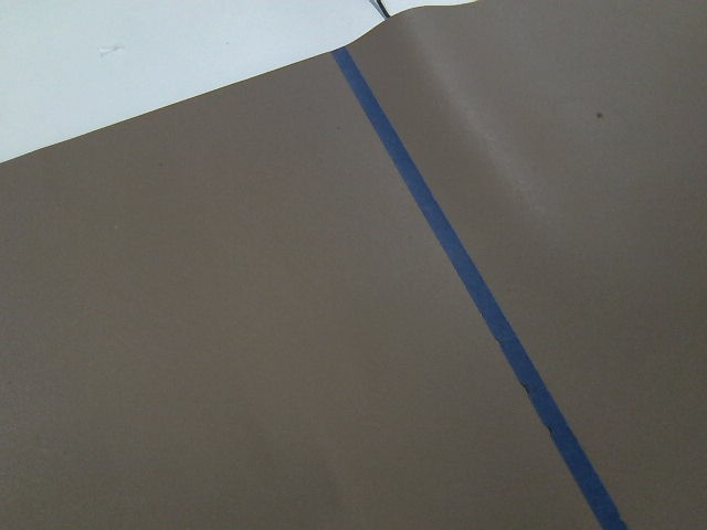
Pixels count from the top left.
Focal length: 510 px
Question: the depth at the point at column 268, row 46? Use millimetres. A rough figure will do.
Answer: 477

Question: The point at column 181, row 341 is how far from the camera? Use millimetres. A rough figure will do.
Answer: 261

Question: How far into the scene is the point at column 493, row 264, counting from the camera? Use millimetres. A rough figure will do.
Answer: 271

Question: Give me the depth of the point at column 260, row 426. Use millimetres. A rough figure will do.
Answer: 243

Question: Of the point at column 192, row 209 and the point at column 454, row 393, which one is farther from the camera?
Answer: point at column 192, row 209

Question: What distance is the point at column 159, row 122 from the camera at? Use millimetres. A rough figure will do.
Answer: 319

